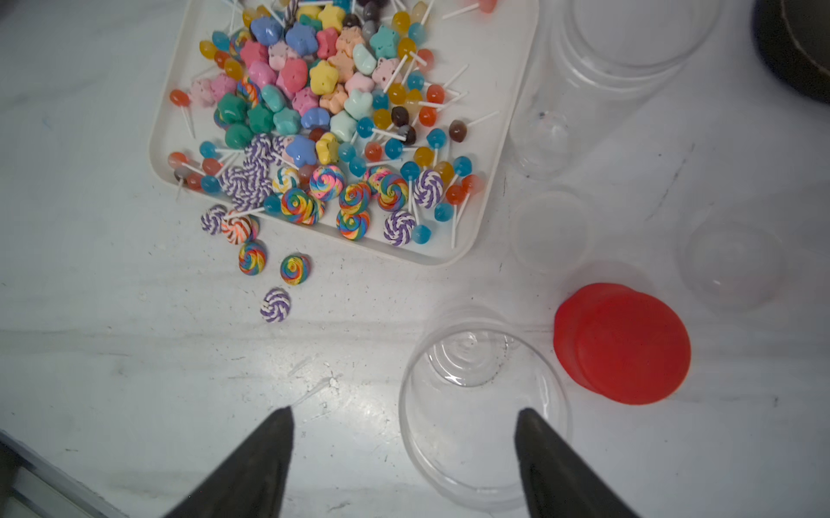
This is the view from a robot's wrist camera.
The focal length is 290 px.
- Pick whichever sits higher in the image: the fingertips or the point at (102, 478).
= The fingertips
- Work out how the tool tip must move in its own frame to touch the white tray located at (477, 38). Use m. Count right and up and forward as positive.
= 0.057, 0.132, 0.219
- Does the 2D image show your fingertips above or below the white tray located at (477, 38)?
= Below
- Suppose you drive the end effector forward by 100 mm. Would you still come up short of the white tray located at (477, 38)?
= Yes
